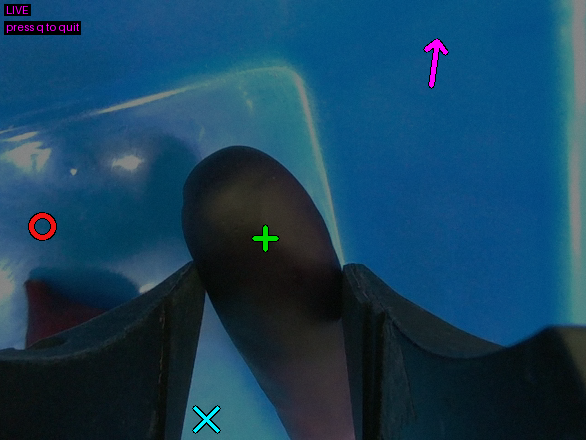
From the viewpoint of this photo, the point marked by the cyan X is 216 mm away.
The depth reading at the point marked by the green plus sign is 123 mm.
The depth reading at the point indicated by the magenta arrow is 137 mm.
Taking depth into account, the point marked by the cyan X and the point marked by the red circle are 132 mm apart.
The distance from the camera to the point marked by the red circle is 162 mm.
